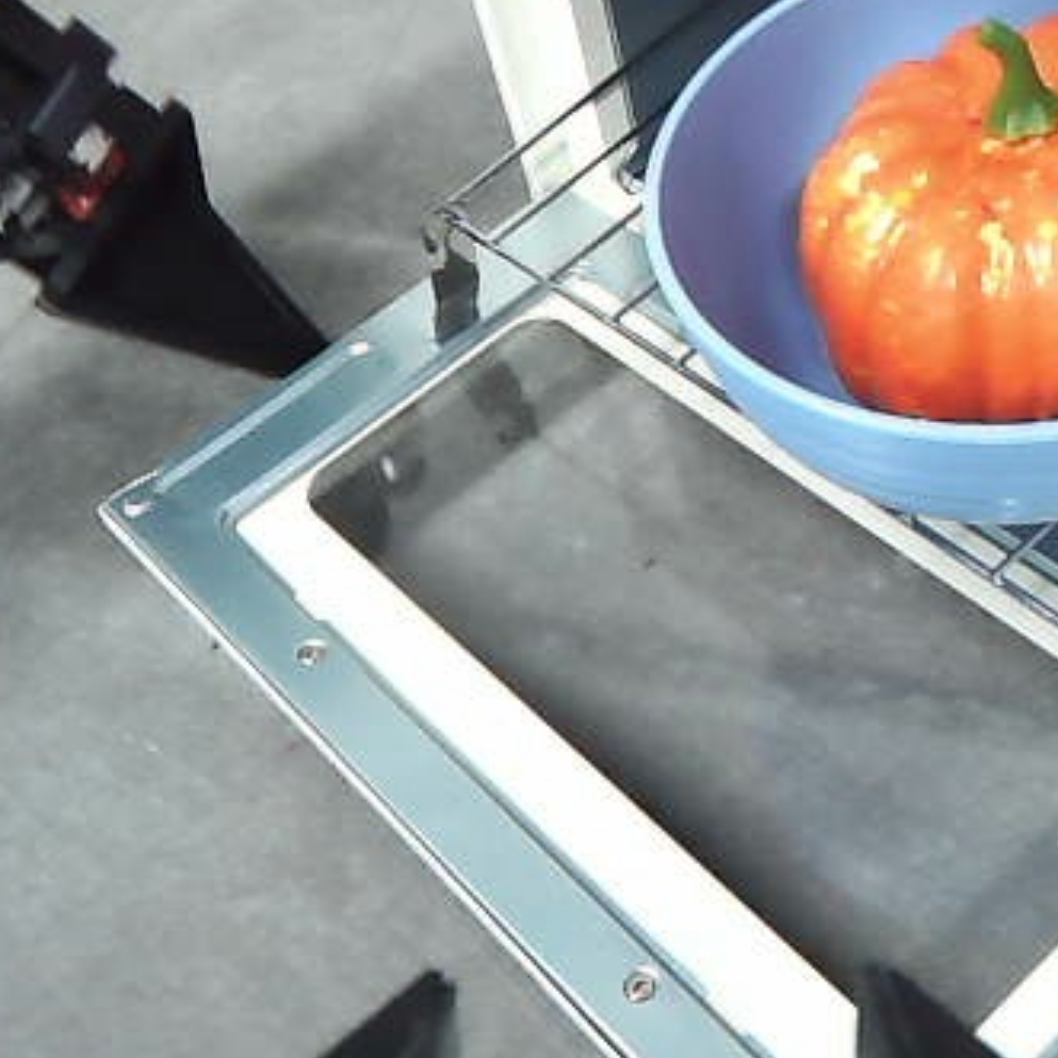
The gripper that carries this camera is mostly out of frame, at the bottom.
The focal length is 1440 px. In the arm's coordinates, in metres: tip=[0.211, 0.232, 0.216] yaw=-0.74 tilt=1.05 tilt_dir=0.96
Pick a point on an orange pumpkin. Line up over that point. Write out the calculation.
Orange pumpkin: pixel (1024, 212)
Going straight down, the gripper lands: below the picture
Error right in the picture ≈ 0.054 m
Error up in the picture ≈ 0.162 m
Picture right, in the arm's axes = (cos(yaw), sin(yaw)) = (cos(-0.74), sin(-0.74)) = (0.738, -0.674)
Picture up, in the arm's axes = (-sin(yaw), cos(yaw)) = (0.674, 0.738)
Move = error right × picture right + error up × picture up = 0.054 × (0.738, -0.674) + 0.162 × (0.674, 0.738) = (0.149, 0.083) m
Target = tip + move = (0.211, 0.232) + (0.149, 0.083) = (0.360, 0.315) m
Length of the move = √(0.149² + 0.083²) = 0.171 m
Already lined up (within 0.02 m)? 0.171 ≥ 0.02, so no
